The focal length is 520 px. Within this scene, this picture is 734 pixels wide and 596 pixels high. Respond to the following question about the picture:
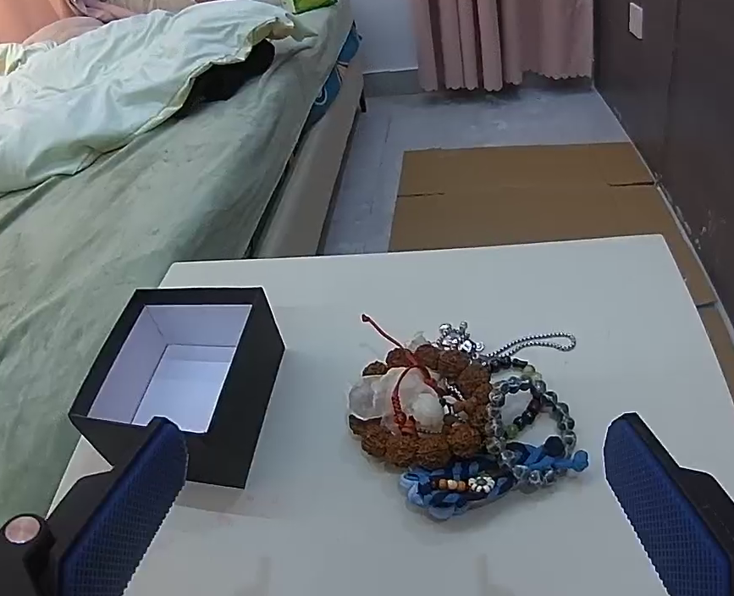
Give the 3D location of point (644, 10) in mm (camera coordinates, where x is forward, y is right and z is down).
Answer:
(1061, 717, -743)

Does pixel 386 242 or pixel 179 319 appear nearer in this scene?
pixel 179 319

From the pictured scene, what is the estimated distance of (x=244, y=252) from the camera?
0.690 m

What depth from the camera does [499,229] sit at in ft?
3.829

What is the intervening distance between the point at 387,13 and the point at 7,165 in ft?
4.560

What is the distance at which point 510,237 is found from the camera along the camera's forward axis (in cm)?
114.2

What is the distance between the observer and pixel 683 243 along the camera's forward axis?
101.5 centimetres

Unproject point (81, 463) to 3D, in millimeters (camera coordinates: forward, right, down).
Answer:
(323, -207, 121)

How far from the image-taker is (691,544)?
6.5cm

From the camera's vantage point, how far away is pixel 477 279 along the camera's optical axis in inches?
15.58

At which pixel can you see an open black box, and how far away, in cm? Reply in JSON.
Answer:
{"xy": [184, 383], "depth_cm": 36.2}

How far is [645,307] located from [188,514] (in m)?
0.338

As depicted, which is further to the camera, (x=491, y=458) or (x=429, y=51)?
(x=429, y=51)

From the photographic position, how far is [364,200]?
1355 millimetres

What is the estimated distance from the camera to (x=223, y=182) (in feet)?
2.084

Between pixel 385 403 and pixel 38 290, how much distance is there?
0.424 meters

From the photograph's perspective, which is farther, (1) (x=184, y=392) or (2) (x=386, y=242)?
(2) (x=386, y=242)

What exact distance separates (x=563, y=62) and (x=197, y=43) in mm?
1299
